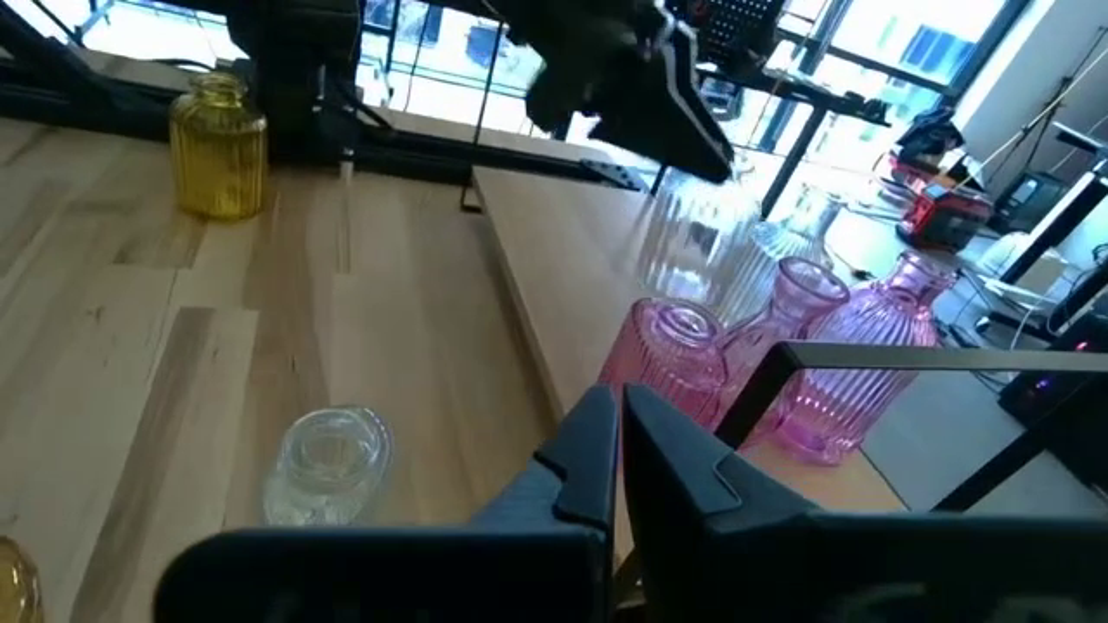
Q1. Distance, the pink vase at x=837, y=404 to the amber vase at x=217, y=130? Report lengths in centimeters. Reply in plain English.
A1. About 43.7 centimeters apart.

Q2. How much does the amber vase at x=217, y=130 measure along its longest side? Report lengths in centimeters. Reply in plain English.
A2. That's around 10.1 centimeters.

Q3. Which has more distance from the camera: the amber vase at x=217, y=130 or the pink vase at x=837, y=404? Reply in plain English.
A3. The farther one is the amber vase.

